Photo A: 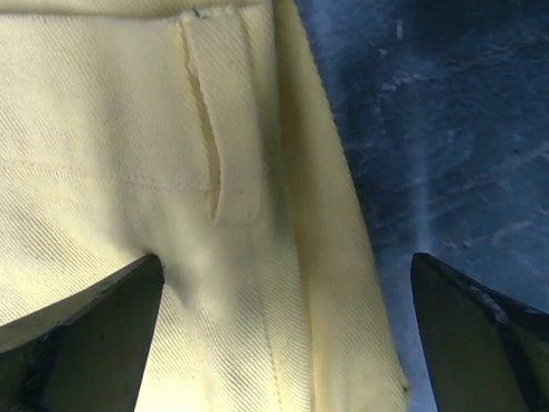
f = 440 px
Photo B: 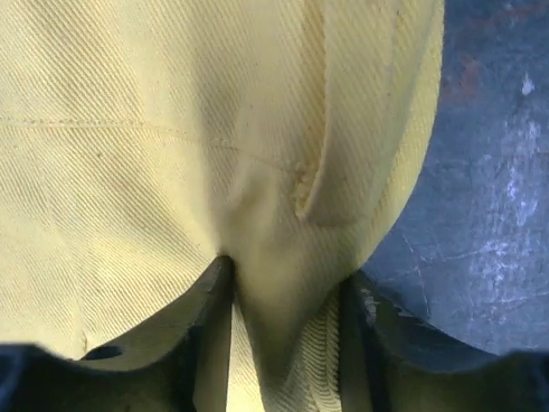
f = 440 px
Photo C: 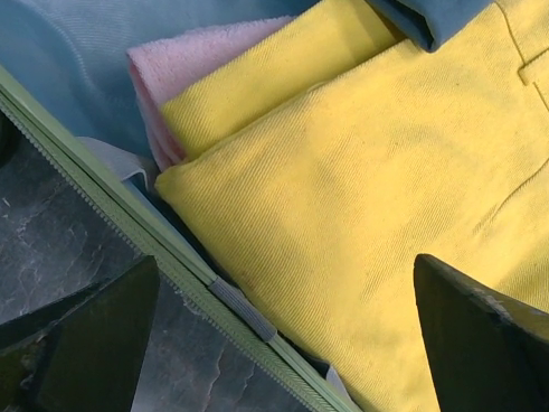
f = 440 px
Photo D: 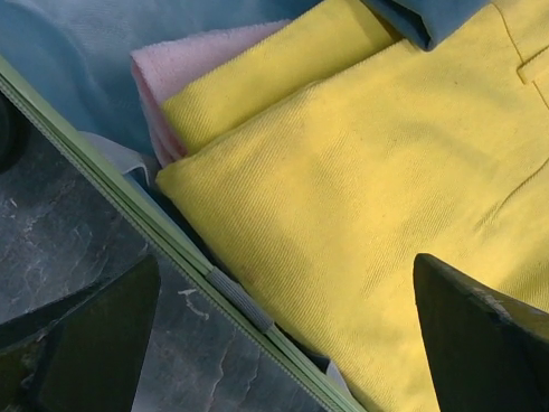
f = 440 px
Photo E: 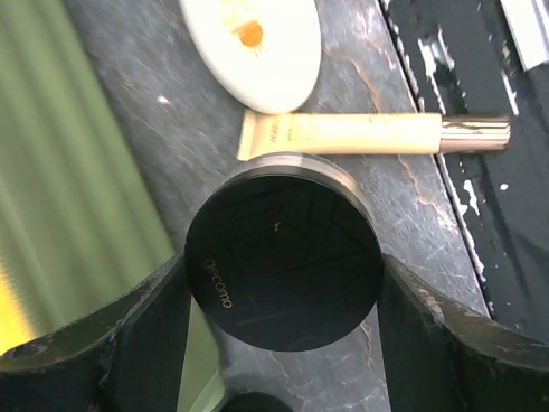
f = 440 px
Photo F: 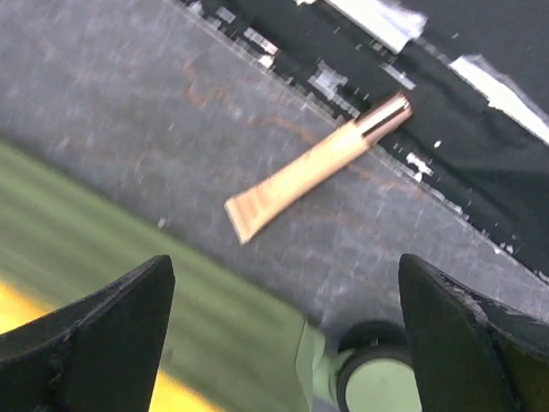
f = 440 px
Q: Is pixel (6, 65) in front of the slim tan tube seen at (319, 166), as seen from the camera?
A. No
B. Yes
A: A
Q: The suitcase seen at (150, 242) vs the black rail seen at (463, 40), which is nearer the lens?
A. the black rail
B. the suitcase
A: A
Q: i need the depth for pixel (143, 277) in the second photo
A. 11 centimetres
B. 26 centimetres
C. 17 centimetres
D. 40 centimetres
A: C
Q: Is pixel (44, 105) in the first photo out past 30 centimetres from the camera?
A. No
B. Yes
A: A
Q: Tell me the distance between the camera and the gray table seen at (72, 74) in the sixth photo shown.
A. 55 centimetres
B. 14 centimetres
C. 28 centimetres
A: C
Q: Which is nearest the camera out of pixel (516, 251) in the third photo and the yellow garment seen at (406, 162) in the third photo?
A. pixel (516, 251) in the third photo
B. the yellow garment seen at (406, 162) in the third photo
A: B
